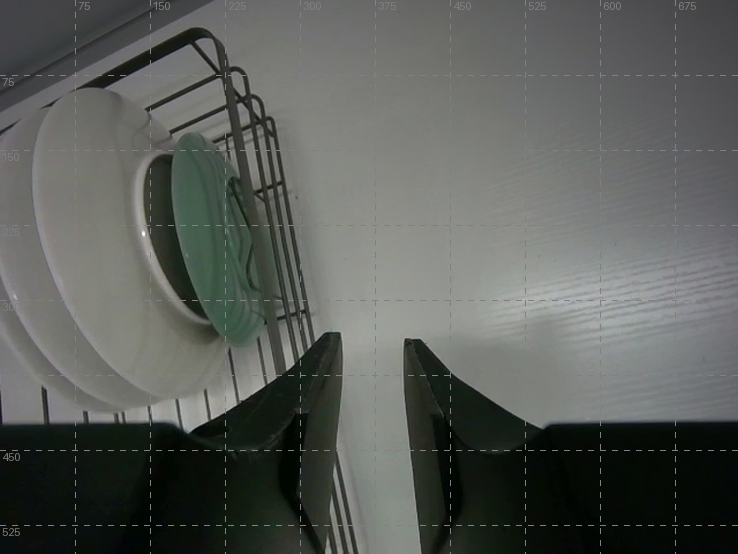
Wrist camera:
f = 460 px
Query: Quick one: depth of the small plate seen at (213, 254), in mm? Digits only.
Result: 271
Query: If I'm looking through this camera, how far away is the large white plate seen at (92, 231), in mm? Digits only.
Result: 225
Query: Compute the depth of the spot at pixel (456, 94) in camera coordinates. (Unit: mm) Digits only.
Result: 352
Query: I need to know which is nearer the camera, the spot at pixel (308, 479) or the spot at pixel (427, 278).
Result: spot at pixel (308, 479)
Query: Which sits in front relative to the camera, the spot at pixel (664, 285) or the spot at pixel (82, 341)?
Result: spot at pixel (82, 341)
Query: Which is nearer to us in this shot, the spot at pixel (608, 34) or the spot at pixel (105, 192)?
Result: spot at pixel (105, 192)
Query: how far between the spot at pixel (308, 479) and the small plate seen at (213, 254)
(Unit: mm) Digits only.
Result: 213
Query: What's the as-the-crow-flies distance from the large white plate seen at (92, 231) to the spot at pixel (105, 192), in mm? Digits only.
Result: 26
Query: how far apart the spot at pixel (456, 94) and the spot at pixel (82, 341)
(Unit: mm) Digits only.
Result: 301
